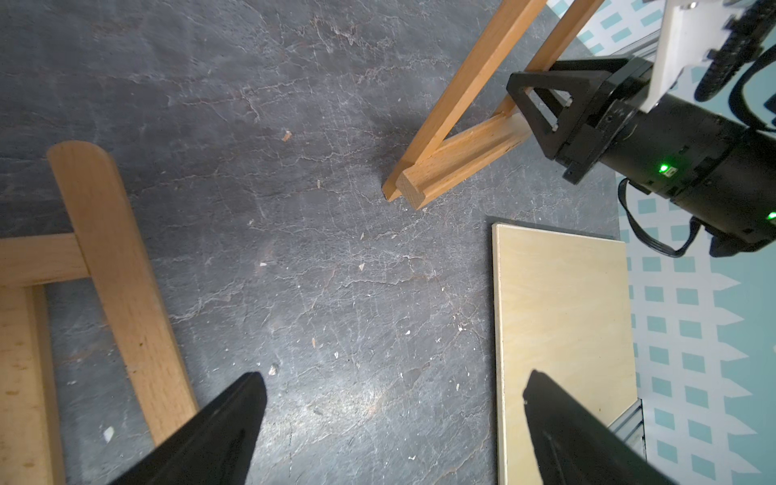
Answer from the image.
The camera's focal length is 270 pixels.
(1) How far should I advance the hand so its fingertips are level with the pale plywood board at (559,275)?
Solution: Roughly 26.7 centimetres
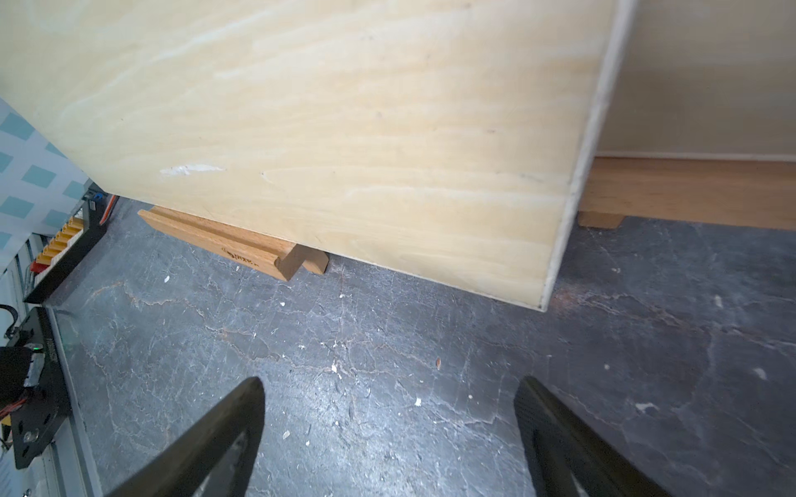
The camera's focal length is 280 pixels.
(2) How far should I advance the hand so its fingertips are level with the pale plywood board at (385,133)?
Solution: Roughly 2.9 centimetres
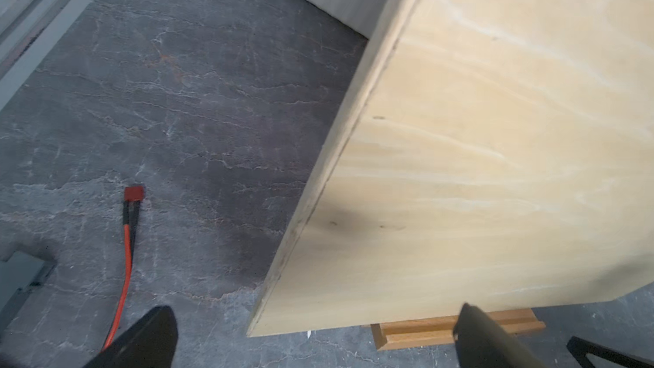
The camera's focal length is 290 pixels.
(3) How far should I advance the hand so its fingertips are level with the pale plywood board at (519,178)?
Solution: Roughly 3.8 centimetres
